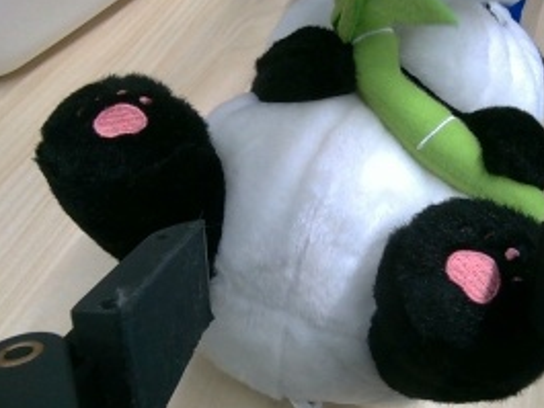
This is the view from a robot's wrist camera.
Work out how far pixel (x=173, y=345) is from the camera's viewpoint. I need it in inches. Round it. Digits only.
3
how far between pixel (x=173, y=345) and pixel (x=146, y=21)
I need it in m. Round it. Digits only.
0.29
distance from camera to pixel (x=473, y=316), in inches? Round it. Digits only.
4
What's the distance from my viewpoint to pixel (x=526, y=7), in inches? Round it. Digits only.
14
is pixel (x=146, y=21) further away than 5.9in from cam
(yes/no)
Yes.
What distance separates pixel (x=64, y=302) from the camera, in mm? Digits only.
226
